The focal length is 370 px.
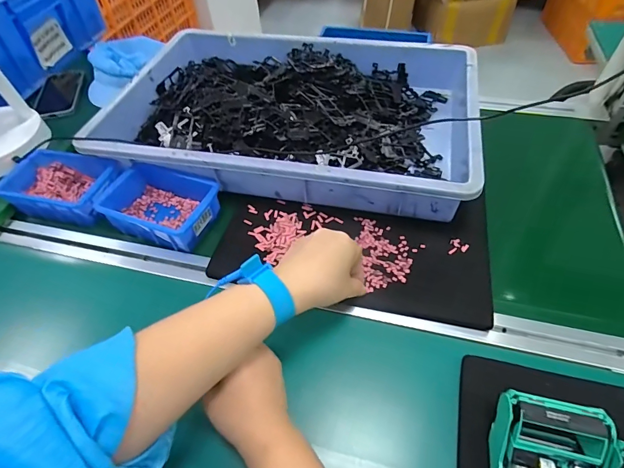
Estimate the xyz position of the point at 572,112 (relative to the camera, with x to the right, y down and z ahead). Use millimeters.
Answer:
(452, -211, 641)

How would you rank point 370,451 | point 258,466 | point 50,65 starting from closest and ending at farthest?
point 258,466 → point 370,451 → point 50,65

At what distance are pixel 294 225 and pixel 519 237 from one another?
61.7 centimetres

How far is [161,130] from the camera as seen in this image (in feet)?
1.781

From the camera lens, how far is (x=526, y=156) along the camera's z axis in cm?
78.8

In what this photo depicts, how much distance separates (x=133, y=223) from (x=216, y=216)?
10.7 cm

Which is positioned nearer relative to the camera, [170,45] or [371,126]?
[371,126]

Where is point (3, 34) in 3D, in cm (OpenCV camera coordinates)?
(-51.6, -33.3, 61.8)

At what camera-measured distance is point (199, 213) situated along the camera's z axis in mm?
474

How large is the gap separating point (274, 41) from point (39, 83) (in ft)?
1.495

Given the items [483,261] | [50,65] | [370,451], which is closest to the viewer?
[370,451]

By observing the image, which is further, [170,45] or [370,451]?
[170,45]

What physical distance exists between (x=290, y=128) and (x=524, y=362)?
0.408 m

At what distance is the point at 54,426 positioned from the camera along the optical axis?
217mm

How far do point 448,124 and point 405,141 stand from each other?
8.7cm

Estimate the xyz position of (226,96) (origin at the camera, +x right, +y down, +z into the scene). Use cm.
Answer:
(-13.1, -21.3, 57.0)

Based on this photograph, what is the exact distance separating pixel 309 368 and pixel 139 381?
20.4 centimetres

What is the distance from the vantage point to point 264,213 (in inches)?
20.44

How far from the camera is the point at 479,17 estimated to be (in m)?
1.864

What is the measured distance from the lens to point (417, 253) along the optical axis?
46.6cm

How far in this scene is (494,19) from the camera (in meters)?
1.889

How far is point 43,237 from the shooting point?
523 millimetres

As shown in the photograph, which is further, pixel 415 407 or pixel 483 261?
pixel 483 261
